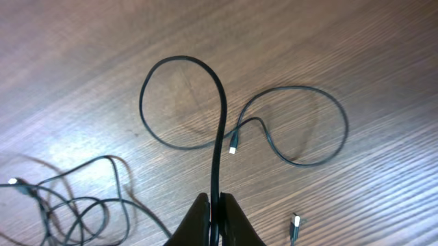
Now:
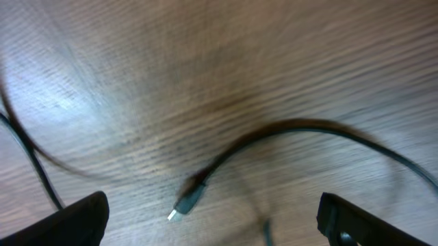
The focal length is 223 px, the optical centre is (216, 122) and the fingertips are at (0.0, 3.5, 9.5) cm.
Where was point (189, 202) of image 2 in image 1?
[234, 142]
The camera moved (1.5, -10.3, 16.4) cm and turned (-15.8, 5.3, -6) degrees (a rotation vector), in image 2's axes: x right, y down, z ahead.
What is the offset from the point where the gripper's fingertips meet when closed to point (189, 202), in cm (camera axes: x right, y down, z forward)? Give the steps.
Same point in image 1: (234, 142)
Lens distortion: small
Without the rotation = (234, 142) rotated by (15.8, -5.3, 6) degrees = (214, 81)
Disparity in y = 81 - 202 = -121 px
Pixels from centre = 81 - 122 = -41 px
Depth = (focal length · move down - pixels from centre · move ahead) / disparity = (223 · (-10.3) - (-41) · 16.4) / (-121) = (-2296.9 - (-672.4)) / (-121) = -1624.5 / (-121) = 13.4 cm
Right of the camera = (x - centre x) · depth / focal length = (189 - 216) · 13.4 / 223 = -1.6 cm
Down from the camera = (y - centre y) · depth / focal length = (202 - 122) · 13.4 / 223 = 4.8 cm
Offset = (right, down, depth) - fingertips = (-1.6, 4.8, 13.4) - (0.0, 3.5, 9.5) = (-1.6, 1.3, 3.9) cm
Would closing now pinch that exact spot? no
